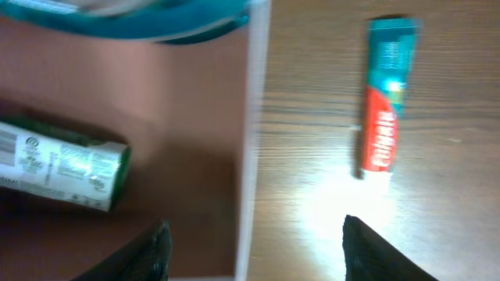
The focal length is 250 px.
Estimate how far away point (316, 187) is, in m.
0.244
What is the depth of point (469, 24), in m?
0.204
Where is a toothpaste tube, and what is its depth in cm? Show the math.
Position in the image: (393, 31)
Endpoints: (382, 182), (394, 19)
Span in the image = sqrt((394 - 382)^2 + (182 - 19)^2) = 163 px
Actual span: about 13.6 cm
Depth = focal length * actual span / span in the image = 250 * 13.6 / 163 = 20.9 cm
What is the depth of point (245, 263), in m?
0.270
